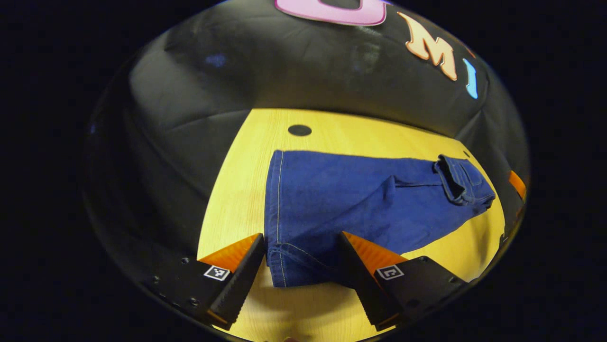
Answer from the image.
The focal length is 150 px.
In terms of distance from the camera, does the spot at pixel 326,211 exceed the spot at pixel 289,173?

Nope

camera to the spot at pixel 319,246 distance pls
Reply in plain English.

Roughly 144 mm.

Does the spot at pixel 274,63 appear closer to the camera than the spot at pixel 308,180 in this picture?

Nope

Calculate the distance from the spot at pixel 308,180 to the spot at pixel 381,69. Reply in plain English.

~389 mm

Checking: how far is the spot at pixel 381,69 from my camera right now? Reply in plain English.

272 mm.

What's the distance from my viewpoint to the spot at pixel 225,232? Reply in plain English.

It's 157 mm away.

